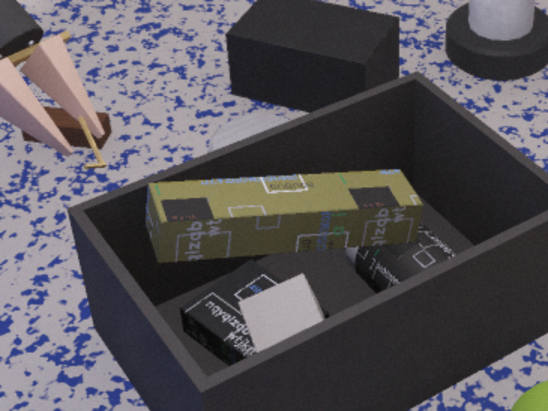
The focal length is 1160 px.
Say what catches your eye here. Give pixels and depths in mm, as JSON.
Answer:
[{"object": "box", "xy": [280, 215], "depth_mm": 800}]

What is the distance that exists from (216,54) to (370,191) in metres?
0.40

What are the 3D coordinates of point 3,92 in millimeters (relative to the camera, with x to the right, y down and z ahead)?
(-189, -80, 833)

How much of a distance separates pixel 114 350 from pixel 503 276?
288 millimetres

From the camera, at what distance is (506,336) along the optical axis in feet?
2.73

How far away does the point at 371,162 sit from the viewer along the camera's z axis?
37.25 inches

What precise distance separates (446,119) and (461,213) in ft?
0.28

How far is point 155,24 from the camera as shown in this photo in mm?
1231

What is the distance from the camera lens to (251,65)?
3.572 ft

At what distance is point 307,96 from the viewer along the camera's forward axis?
42.61 inches

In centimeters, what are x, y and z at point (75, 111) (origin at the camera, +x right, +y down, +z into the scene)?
(-14.7, -7.0, 87.9)

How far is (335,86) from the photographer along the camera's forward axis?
3.474 ft

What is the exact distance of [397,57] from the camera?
110.9cm

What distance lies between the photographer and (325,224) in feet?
2.67
